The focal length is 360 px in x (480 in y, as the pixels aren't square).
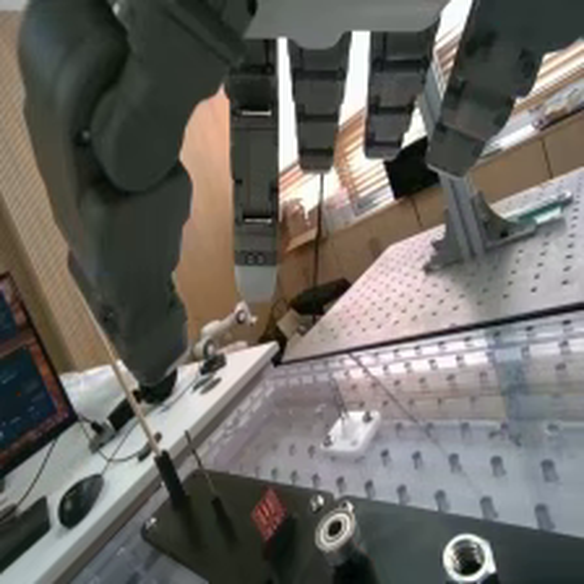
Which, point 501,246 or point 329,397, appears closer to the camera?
point 329,397

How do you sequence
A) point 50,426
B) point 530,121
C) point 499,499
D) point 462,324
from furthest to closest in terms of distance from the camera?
point 530,121
point 50,426
point 462,324
point 499,499

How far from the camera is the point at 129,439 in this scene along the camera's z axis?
844mm

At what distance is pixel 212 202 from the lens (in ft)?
10.320

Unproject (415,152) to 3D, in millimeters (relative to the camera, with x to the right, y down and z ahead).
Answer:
(783, -680, 2323)

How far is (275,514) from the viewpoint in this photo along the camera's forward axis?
229 millimetres

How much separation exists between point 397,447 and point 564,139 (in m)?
2.136

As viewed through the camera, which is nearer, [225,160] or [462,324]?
[462,324]

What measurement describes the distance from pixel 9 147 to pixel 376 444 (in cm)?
267.9

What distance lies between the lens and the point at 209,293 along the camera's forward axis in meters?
2.961

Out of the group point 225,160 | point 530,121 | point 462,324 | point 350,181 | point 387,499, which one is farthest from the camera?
point 225,160

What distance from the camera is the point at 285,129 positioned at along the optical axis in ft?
11.099

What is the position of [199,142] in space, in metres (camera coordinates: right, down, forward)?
(-0.855, -0.996, 3.167)

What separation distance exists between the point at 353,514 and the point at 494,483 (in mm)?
76

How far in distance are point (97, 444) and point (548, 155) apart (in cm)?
224.0

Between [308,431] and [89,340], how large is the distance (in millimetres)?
2352

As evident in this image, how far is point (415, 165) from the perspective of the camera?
7.691 feet

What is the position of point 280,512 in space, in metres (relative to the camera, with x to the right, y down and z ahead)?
(-0.010, 0.109, 0.232)

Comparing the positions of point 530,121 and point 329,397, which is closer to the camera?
point 329,397

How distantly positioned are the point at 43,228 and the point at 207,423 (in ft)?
6.788

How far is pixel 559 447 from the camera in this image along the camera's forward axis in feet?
0.610

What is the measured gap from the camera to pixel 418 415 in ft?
0.875

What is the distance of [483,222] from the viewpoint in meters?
0.474
